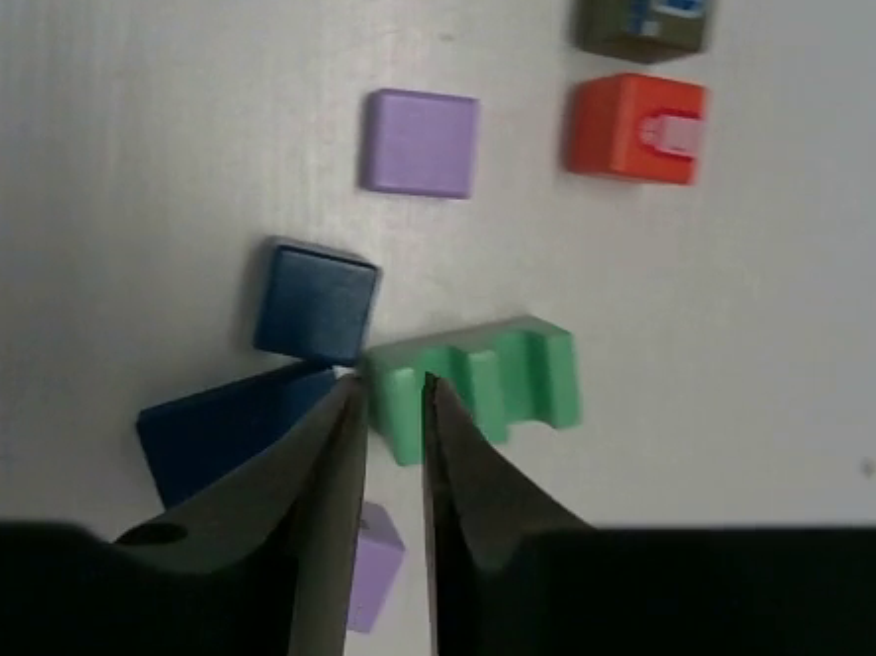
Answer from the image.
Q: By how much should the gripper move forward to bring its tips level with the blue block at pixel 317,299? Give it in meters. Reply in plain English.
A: Looking down the gripper's axis, the fingertips are behind the blue block at pixel 317,299 by 0.05 meters.
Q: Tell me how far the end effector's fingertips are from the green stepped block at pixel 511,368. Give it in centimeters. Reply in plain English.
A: The gap from the gripper tips to the green stepped block at pixel 511,368 is around 10 centimeters.
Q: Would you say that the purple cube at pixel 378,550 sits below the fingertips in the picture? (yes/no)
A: Yes.
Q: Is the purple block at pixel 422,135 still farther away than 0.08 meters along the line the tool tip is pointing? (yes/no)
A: yes
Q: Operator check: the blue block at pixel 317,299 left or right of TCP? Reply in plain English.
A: To line up with the blue block at pixel 317,299, the gripper must shift left.
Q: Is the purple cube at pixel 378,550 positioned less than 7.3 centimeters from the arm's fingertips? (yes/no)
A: no
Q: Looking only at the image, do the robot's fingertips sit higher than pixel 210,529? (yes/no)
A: Yes.
